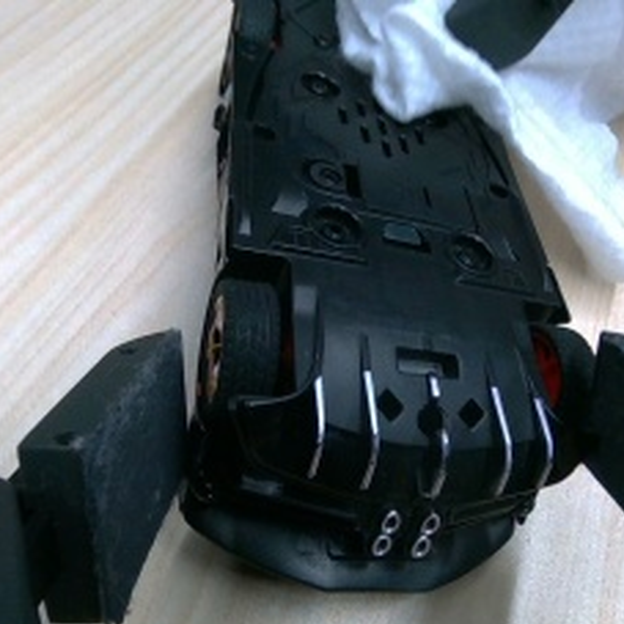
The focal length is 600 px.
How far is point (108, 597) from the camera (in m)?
0.07
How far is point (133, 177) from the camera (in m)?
0.16
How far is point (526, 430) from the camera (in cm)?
8.4
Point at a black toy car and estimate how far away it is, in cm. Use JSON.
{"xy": [380, 438], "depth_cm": 7.6}
